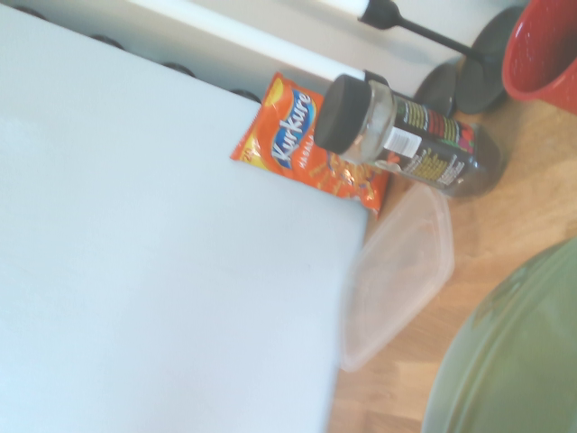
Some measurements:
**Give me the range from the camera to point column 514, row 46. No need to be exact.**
~34 cm

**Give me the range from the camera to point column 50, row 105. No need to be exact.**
~66 cm

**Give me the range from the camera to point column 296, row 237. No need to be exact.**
~71 cm

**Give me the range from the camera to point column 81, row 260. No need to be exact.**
~62 cm

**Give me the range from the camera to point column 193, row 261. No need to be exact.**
~66 cm

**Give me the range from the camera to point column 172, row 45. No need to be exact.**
~73 cm

